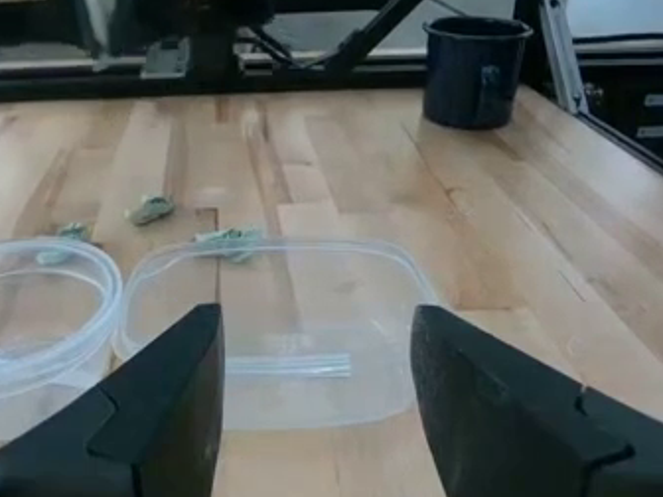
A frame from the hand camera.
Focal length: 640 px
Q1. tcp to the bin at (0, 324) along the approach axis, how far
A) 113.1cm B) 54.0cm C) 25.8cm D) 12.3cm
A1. C

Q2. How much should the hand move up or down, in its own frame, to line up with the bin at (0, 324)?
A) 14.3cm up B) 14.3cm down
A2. B

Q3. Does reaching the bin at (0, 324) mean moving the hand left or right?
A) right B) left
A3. B

